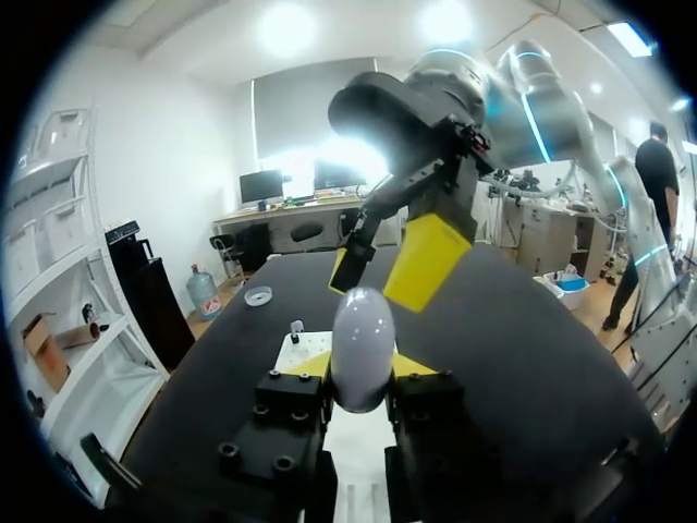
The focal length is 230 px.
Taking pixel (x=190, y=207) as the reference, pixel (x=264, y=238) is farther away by 2.4 feet.
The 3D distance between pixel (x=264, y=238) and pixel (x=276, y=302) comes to 7.4 feet.
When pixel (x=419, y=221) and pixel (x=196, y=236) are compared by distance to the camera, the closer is pixel (x=419, y=221).
